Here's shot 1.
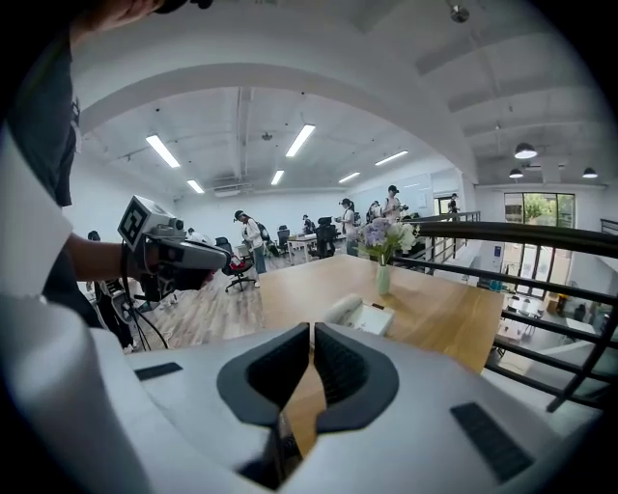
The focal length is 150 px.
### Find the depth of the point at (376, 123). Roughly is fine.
2.8 m.

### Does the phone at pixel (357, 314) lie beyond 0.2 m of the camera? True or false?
True.

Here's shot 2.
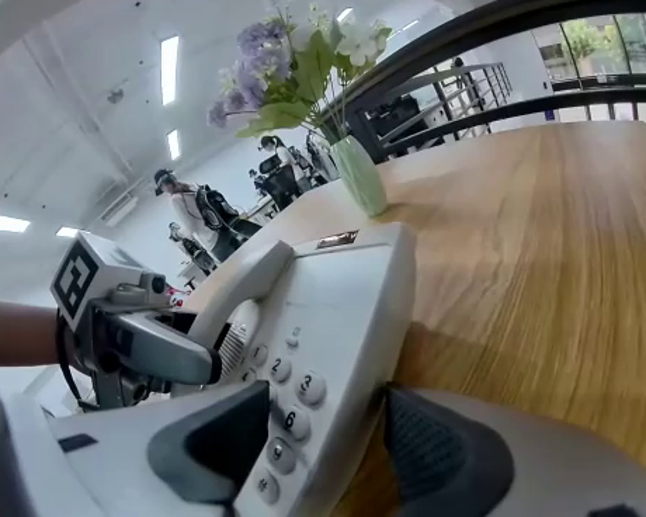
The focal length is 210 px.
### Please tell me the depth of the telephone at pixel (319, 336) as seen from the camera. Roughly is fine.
0.1 m.

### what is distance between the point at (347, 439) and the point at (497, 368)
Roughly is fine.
0.1 m.

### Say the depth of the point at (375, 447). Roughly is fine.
0.1 m.

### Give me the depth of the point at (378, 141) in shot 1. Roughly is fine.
3.6 m.

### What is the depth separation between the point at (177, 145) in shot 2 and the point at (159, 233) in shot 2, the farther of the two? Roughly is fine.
0.7 m.

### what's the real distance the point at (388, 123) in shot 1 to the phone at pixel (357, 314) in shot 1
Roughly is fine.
4.6 m.

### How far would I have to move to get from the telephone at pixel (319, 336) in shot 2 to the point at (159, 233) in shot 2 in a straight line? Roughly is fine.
5.7 m.

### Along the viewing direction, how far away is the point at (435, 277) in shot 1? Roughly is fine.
0.6 m.

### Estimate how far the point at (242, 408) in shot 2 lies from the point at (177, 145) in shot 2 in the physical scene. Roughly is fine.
5.1 m.

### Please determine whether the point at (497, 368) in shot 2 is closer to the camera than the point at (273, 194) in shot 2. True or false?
True.

